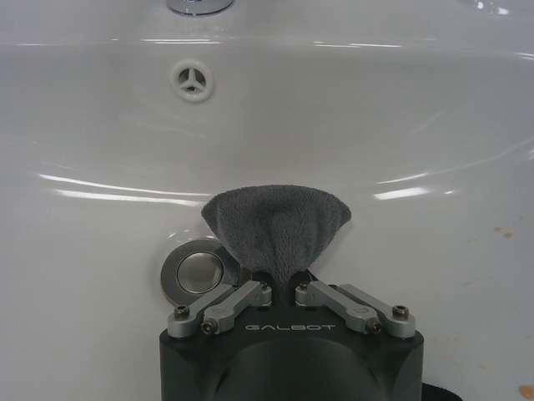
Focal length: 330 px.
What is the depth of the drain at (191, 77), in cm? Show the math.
Actual span ~ 2.7 cm
Edges: (191, 59), (191, 101)
Span in the image = 101 - 59 = 42 px
Depth = focal length * actual span / span in the image = 330 * 2.7 / 42 = 21.2 cm
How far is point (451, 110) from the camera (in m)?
0.216
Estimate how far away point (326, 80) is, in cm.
20.8
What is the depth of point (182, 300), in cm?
22.8
